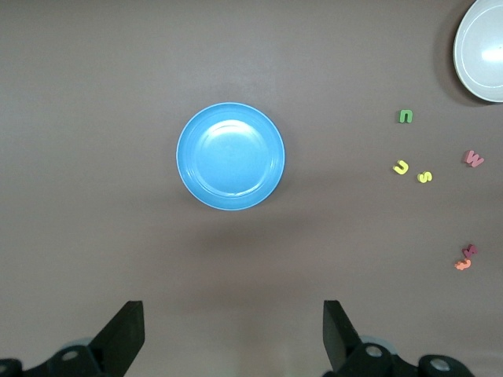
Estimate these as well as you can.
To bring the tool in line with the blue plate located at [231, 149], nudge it left.
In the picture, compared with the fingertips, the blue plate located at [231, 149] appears higher.
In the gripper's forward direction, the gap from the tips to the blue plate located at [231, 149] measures 41.8 centimeters.
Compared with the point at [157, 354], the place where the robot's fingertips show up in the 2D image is higher.
